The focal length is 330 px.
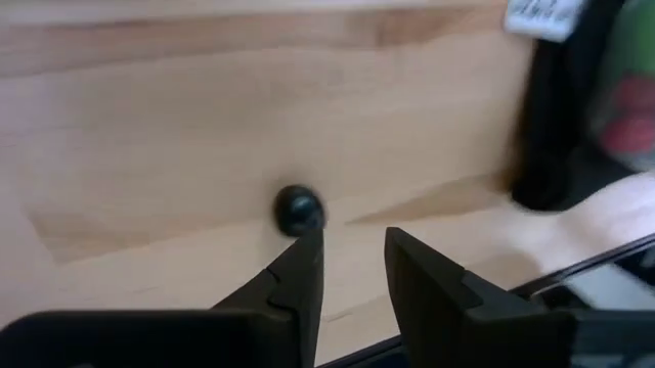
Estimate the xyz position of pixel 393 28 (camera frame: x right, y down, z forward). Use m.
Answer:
(0.028, -0.070, 0.145)

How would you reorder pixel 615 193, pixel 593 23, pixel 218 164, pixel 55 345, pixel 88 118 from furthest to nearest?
pixel 615 193
pixel 593 23
pixel 218 164
pixel 88 118
pixel 55 345

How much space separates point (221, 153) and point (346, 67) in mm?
67

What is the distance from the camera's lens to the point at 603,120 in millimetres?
185

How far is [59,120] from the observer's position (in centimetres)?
11.9

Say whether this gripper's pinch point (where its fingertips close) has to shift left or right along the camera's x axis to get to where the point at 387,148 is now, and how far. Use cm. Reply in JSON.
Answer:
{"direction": "right", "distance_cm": 2.0}

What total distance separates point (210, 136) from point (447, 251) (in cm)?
17.8

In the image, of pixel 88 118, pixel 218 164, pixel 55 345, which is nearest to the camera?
pixel 55 345

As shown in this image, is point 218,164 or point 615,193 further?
point 615,193

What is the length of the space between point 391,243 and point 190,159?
9.5 centimetres

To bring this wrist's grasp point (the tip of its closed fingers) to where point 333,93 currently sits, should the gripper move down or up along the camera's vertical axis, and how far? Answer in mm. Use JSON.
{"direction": "up", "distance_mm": 61}

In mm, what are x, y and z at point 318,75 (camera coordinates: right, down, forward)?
(-5, -49, 144)

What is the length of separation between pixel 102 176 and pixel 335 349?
0.198 meters

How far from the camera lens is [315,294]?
3.20 inches

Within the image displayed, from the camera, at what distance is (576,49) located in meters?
0.173

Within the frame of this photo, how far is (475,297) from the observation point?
6.2cm

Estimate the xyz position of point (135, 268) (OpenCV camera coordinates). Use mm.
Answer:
(-94, 39, 159)

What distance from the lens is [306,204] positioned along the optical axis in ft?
0.494

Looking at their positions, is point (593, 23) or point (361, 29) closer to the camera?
point (361, 29)

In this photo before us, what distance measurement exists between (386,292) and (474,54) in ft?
0.533

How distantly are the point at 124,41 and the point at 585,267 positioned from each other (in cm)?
41.6

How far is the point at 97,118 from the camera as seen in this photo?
122mm

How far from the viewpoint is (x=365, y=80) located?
153mm

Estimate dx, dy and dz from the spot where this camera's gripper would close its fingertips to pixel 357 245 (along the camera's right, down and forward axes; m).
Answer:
(0.007, 0.017, 0.095)

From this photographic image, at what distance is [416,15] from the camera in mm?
146

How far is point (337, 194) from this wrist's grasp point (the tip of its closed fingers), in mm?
72

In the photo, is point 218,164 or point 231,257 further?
point 231,257
